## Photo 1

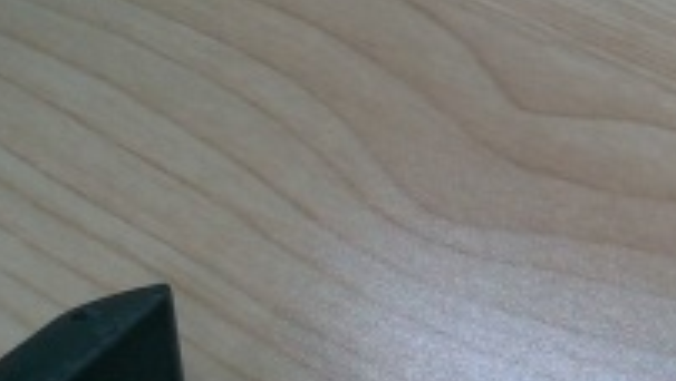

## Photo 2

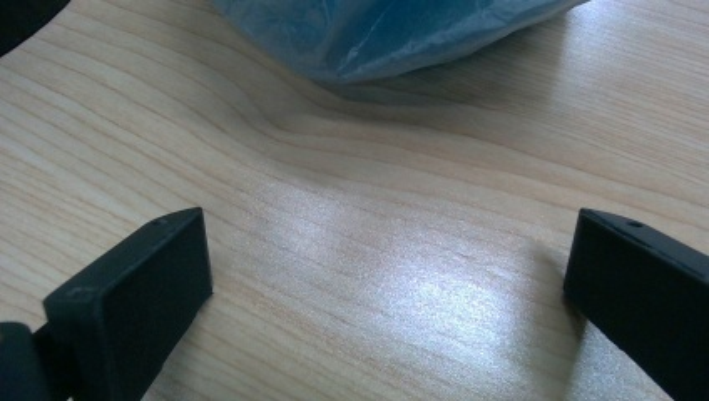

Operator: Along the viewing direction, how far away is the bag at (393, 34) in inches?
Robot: 4.3 inches
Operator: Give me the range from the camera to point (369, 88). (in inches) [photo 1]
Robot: 5.1 inches
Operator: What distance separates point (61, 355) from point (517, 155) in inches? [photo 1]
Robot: 2.9 inches
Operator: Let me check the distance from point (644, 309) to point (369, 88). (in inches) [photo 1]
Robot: 2.3 inches
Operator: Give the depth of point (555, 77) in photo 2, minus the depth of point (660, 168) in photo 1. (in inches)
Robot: 0.8 inches
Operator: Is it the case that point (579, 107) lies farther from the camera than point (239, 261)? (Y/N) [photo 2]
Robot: Y
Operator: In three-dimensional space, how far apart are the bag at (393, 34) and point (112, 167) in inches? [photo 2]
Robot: 3.9 inches
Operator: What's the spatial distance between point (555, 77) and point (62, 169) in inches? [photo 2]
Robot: 6.8 inches
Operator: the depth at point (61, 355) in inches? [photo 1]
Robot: 2.8 inches
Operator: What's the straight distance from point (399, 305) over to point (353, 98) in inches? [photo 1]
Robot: 1.5 inches
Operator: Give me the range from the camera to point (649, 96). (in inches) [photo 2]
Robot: 5.1 inches
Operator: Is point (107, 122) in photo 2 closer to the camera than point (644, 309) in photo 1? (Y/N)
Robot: N
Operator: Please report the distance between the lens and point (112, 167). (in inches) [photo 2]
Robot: 4.6 inches
